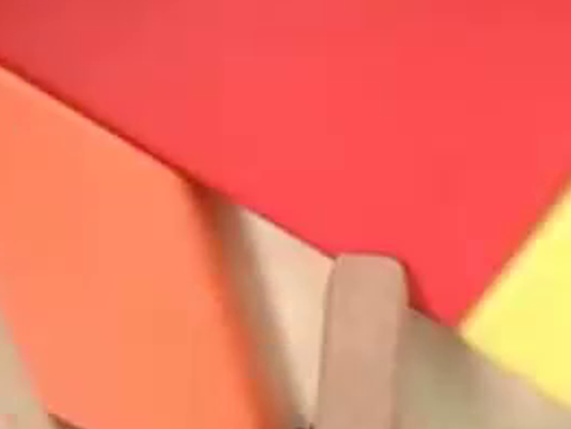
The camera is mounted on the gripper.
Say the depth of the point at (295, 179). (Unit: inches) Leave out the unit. 4.5
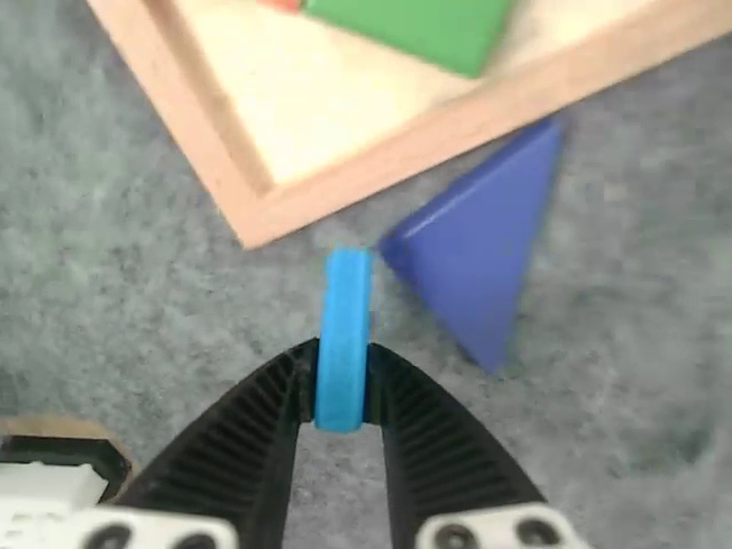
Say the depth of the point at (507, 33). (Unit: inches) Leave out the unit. 4.1
